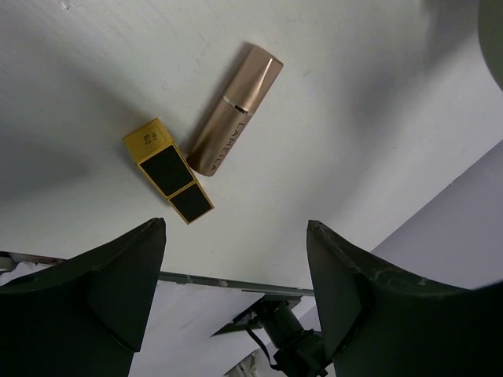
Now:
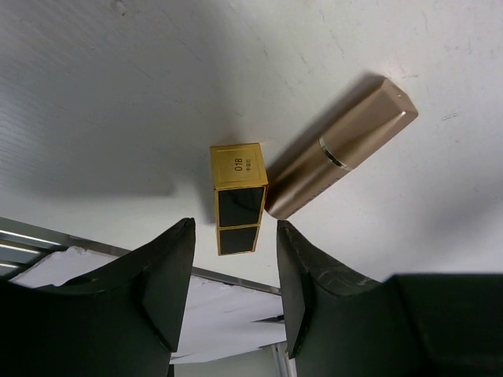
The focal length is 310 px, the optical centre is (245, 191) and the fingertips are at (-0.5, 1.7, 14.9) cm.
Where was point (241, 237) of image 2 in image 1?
[192, 199]
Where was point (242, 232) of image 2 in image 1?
[188, 194]
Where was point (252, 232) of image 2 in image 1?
[196, 190]
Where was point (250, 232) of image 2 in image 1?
[195, 191]
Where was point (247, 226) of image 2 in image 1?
[188, 186]
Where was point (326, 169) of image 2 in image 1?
[231, 116]
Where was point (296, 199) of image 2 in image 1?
[214, 152]
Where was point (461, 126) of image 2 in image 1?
[317, 80]
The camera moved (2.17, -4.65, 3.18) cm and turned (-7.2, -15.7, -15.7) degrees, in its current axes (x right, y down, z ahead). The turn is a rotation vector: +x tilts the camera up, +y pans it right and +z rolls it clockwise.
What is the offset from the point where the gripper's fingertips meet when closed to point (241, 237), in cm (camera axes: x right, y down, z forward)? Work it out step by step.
Same point in image 1: (192, 199)
Lens distortion: small
Without the rotation = (192, 199) rotated by (7.2, 15.7, 15.7) degrees = (282, 157)
Shift in y = 157 - 237 = -80 px
Pixels from centre = 157 - 191 = -34 px
Depth = (focal length * move down - pixels from centre * move ahead) / shift = (310 * (-4.65) - (-34) * 3.18) / (-80) = (-1441.5 - (-108.12)) / (-80) = -1333.38 / (-80) = 16.7 cm
Right of the camera = (x - centre x) * depth / focal length = (241 - 245) * 16.7 / 310 = -0.2 cm
Down from the camera = (y - centre y) * depth / focal length = (237 - 191) * 16.7 / 310 = 2.5 cm
From the fingertips = (right, down, depth) - fingertips = (-0.2, 2.5, 16.7) - (-0.5, 1.7, 14.9) = (0.3, 0.8, 1.8) cm
If I closed now, would that point be between the fingertips? maybe
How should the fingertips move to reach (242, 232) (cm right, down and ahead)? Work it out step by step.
Same point in image 1: (188, 194)
Lens distortion: small
Without the rotation = (188, 194) rotated by (7.2, 15.7, 15.7) degrees = (279, 151)
Shift in y = 151 - 232 = -81 px
Pixels from centre = 151 - 191 = -40 px
Depth = (focal length * move down - pixels from centre * move ahead) / shift = (310 * (-4.65) - (-40) * 3.18) / (-81) = (-1441.5 - (-127.2)) / (-81) = -1314.3 / (-81) = 16.2 cm
Right of the camera = (x - centre x) * depth / focal length = (242 - 245) * 16.2 / 310 = -0.2 cm
Down from the camera = (y - centre y) * depth / focal length = (232 - 191) * 16.2 / 310 = 2.1 cm
From the fingertips = (right, down, depth) - fingertips = (-0.2, 2.1, 16.2) - (-0.5, 1.7, 14.9) = (0.3, 0.4, 1.3) cm
If I closed now, would that point be between the fingertips? maybe
